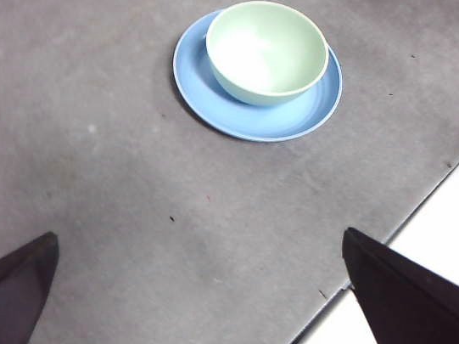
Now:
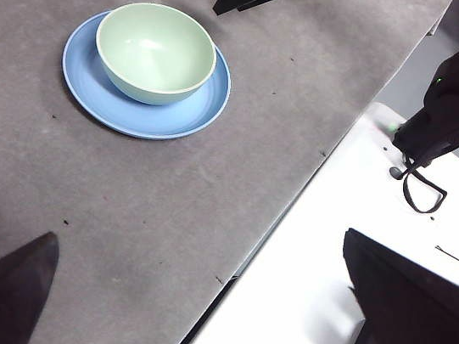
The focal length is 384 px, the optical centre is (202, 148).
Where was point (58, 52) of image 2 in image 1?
[168, 53]
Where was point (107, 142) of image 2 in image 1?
[211, 142]
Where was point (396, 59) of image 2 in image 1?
out of view
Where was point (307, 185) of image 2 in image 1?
[428, 199]
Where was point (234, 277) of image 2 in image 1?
[341, 291]
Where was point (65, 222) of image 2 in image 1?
[171, 218]
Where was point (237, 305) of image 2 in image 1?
[343, 323]
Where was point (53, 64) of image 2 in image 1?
[164, 64]
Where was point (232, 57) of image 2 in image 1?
[344, 54]
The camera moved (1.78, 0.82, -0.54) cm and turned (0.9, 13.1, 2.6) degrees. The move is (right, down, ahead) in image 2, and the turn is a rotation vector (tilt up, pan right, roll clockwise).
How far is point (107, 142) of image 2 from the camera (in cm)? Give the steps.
Match in image 1: (211, 142)
Lens distortion: small
Without the rotation = (211, 142) rotated by (-0.9, -13.1, -2.6) degrees = (122, 150)
Parallax in x = 122 - 107 = 15 px
Pixels from centre = 122 - 202 = -80 px
Depth = (focal length * move right - pixels from centre * move ahead) / parallax = (384 * 1.78 - (-80) * (-0.54)) / 15 = (683.52 - 43.2) / 15 = 640.32 / 15 = 42.7 cm
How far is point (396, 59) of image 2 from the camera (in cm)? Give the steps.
Match in image 1: out of view, so can't triangulate
Depth by eye ≈ 64.3 cm
